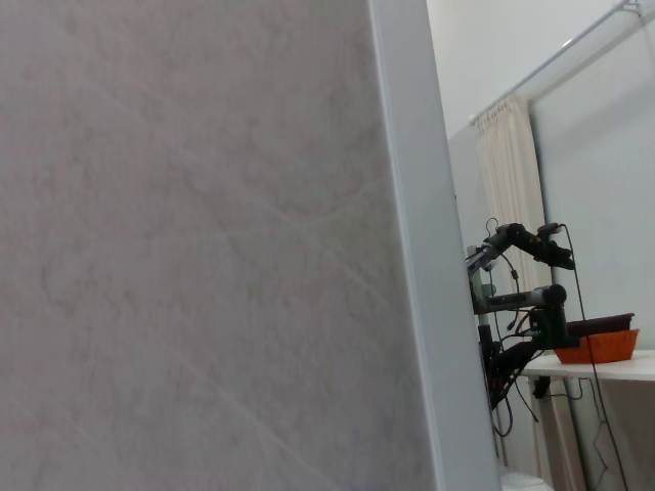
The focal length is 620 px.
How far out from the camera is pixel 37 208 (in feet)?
1.687

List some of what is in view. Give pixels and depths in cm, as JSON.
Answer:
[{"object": "distant arm rig", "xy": [522, 307], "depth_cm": 179.1}]

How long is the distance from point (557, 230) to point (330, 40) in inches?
57.16

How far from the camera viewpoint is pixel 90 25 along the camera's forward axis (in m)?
0.548

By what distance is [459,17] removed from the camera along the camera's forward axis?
3.601m

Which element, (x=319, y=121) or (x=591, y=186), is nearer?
(x=319, y=121)

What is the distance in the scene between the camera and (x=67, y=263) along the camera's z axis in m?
0.512

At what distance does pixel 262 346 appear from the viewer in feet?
1.762

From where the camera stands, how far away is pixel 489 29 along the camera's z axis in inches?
130.44

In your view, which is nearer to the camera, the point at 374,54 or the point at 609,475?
the point at 374,54

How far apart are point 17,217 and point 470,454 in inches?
17.22

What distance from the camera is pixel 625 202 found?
2502 millimetres

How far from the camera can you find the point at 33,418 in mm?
492

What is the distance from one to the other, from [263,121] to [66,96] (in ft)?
0.551

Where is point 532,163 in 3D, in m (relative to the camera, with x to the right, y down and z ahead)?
(0.944, -0.399, 2.965)

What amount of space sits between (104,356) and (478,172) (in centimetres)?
310.0

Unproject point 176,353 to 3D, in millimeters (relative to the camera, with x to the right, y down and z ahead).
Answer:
(-132, 89, 520)

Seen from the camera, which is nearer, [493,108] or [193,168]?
[193,168]
